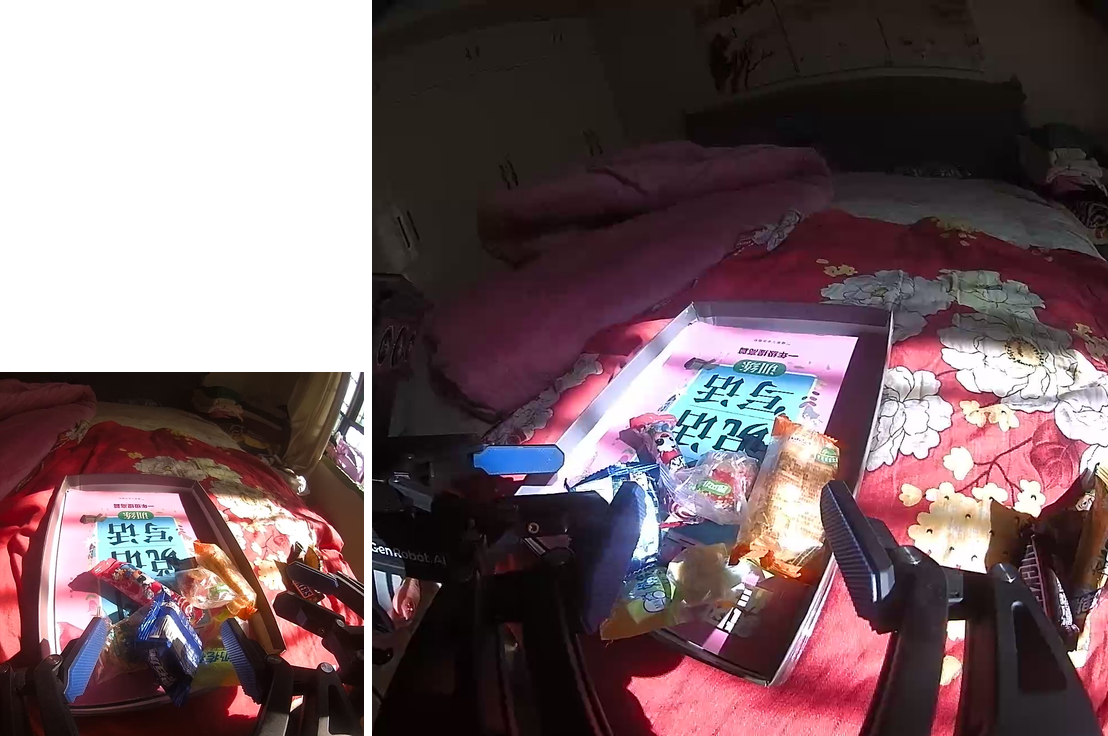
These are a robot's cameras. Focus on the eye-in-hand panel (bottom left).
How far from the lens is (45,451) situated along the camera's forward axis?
306mm

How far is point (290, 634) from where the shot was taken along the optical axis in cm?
21.7

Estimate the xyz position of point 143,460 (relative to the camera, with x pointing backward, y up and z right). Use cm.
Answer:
(-39.9, 21.5, -8.4)

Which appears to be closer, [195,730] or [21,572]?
[195,730]

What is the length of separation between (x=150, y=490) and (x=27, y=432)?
1.171 ft

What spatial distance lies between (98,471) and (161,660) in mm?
329

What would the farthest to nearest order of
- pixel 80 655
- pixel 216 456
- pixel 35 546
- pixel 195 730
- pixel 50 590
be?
pixel 216 456 → pixel 35 546 → pixel 50 590 → pixel 195 730 → pixel 80 655

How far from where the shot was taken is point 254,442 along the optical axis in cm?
145.8

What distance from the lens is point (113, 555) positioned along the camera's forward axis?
21.1cm

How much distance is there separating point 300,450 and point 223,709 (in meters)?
1.992

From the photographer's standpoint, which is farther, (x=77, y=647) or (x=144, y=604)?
(x=144, y=604)

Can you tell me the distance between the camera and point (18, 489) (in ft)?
0.759

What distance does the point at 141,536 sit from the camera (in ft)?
0.803

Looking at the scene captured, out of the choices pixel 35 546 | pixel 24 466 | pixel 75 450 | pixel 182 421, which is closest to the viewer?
pixel 35 546

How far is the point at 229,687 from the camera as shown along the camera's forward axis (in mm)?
155

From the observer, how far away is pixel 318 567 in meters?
0.264

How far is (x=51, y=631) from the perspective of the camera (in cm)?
13.4

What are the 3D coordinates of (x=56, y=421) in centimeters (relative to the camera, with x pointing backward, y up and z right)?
(-38.2, 40.7, -35.7)

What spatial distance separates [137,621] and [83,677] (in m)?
0.070

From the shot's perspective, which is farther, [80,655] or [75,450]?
[75,450]

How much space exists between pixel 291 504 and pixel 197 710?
54.6 cm

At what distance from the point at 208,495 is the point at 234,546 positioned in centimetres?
15.3

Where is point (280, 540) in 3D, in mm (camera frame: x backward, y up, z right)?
(-325, 27, 183)
